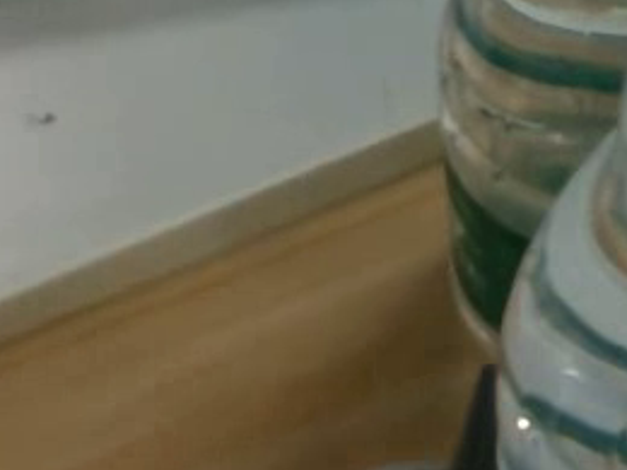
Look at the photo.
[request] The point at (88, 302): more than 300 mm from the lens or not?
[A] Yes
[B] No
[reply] A
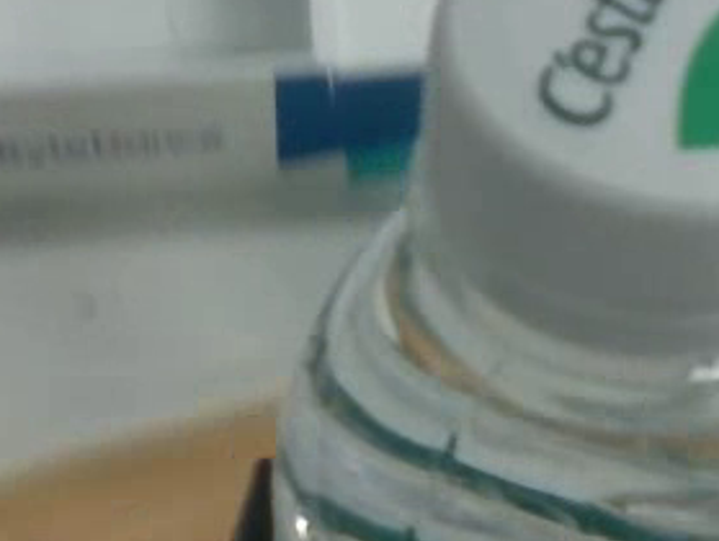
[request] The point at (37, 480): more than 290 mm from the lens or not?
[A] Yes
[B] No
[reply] A
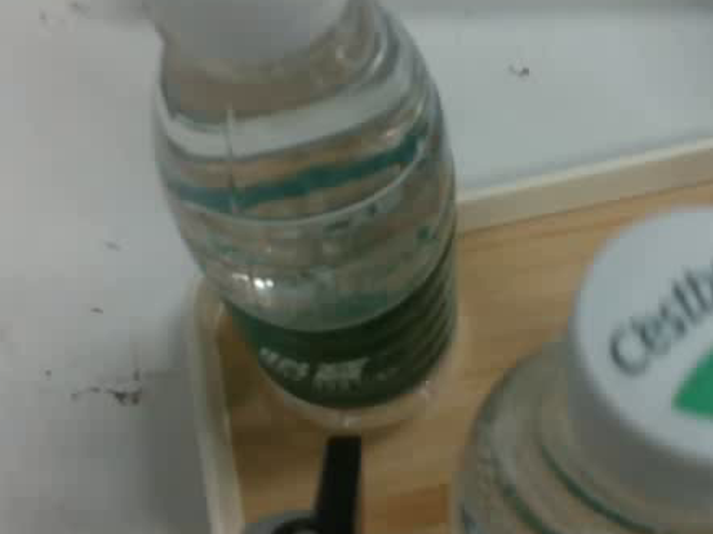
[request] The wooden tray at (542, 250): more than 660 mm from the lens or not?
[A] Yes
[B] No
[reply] B
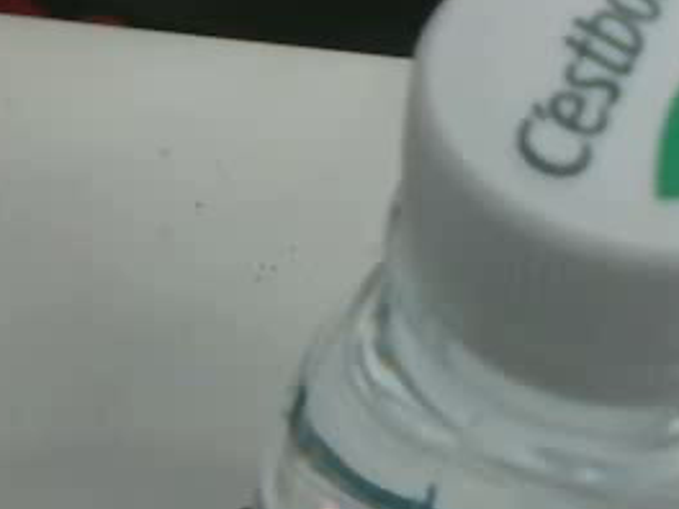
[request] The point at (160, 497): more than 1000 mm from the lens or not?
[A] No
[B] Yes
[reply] A
